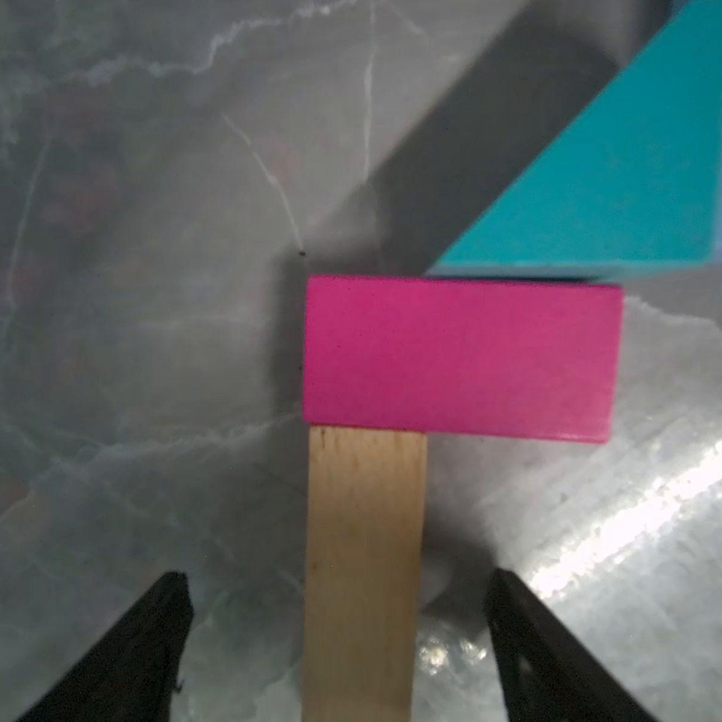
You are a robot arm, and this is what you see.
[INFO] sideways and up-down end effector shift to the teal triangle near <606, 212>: 3.9 cm to the right, 8.0 cm up
